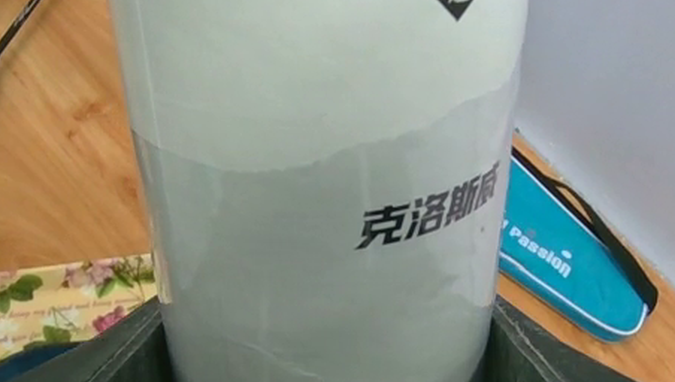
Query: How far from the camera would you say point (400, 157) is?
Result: About 0.081 m
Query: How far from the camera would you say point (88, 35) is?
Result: About 0.594 m
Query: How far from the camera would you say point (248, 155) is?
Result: About 0.079 m
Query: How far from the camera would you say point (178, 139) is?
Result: About 0.083 m
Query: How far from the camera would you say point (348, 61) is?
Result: About 0.074 m
